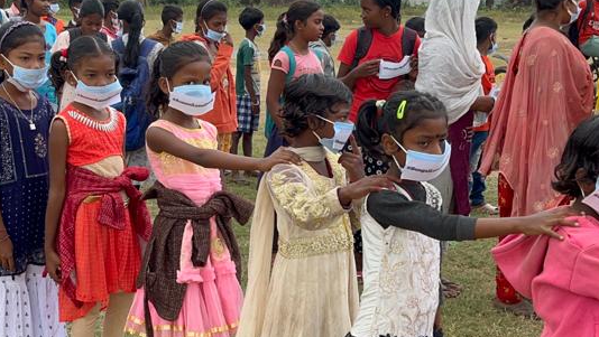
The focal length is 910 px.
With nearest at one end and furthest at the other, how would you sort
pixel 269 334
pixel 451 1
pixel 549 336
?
pixel 549 336
pixel 269 334
pixel 451 1

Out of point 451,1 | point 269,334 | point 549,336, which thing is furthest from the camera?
point 451,1

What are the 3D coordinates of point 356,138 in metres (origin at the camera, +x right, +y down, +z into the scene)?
(0.19, -0.10, 3.11)

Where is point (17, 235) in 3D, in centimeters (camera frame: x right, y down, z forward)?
(-126, 30, 396)

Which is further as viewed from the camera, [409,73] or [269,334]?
[409,73]

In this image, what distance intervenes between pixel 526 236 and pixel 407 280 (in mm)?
396

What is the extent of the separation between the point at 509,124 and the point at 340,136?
2585 mm

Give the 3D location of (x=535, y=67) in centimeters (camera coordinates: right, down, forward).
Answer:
(131, -56, 530)

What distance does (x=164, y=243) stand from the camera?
3531mm

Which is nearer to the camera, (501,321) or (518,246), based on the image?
(518,246)

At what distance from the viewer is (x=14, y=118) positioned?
12.8 feet

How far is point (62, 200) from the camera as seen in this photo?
12.3 feet

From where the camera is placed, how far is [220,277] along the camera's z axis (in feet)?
11.9

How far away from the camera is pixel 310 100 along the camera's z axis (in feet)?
10.3

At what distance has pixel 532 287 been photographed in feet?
8.86

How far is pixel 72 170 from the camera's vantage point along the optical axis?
148 inches

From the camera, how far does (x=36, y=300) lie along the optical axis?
4.12 metres

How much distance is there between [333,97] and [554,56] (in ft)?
8.19

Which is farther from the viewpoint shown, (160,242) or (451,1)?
(451,1)

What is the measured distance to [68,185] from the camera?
3765 mm

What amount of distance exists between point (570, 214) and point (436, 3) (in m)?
3.09

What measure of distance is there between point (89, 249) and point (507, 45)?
20.8m

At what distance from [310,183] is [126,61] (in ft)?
15.6
